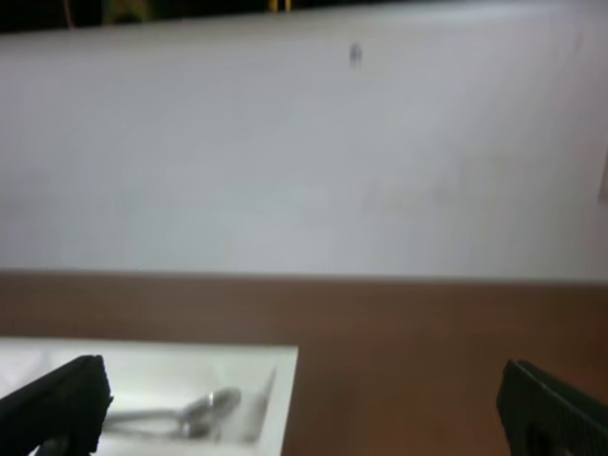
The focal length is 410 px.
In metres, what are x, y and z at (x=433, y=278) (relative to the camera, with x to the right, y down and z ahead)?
(0.205, 0.079, 0.649)

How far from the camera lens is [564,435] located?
0.237 ft

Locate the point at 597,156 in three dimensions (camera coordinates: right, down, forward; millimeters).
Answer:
(405, -99, 565)

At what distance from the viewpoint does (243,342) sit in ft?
1.67

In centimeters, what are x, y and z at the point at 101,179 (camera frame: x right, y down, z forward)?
(-32.9, -7.9, 66.4)

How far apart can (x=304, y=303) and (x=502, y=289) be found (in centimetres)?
29.3

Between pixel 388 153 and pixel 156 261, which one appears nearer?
pixel 388 153

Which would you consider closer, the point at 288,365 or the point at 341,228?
the point at 288,365

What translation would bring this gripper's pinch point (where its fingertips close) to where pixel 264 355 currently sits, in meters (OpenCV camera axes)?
(-0.039, 0.092, 0.314)

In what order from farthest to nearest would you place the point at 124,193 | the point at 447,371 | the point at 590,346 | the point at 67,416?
the point at 124,193 > the point at 590,346 > the point at 447,371 > the point at 67,416

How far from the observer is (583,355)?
0.47 metres

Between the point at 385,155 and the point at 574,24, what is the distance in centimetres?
28.2

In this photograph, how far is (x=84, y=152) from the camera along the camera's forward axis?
0.65m

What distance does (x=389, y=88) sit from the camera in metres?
0.57

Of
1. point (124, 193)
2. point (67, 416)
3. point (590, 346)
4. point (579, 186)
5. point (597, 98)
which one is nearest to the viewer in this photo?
point (67, 416)

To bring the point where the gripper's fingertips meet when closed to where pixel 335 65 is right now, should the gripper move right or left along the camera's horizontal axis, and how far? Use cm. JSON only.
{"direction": "right", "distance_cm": 4.4}

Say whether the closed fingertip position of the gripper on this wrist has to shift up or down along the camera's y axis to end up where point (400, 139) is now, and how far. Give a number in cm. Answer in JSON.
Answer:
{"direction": "up", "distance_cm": 16.0}

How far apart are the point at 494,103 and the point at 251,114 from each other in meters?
0.34

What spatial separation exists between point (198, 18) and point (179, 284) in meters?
0.40

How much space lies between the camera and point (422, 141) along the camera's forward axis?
0.59 meters

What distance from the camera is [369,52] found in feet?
1.83

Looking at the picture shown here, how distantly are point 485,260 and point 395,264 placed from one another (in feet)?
0.45

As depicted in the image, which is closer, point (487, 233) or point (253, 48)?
point (253, 48)

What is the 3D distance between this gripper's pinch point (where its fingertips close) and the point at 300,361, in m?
0.40

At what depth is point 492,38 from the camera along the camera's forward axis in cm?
53.3

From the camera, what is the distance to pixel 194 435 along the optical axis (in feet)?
1.18

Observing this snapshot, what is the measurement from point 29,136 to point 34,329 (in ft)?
1.04
